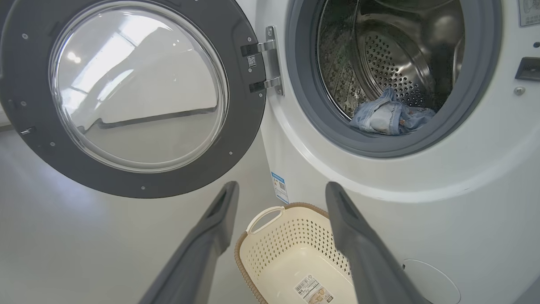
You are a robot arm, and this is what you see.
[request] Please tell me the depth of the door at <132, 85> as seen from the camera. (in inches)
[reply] ~14.8 inches
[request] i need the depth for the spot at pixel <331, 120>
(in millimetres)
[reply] ~447 millimetres
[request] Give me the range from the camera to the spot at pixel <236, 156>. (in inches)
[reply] ~20.0 inches
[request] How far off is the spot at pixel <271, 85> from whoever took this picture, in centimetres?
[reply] ~47.0 centimetres
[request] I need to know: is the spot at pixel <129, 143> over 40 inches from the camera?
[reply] nope
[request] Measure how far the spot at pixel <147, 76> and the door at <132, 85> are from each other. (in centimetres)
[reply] ~2.9 centimetres
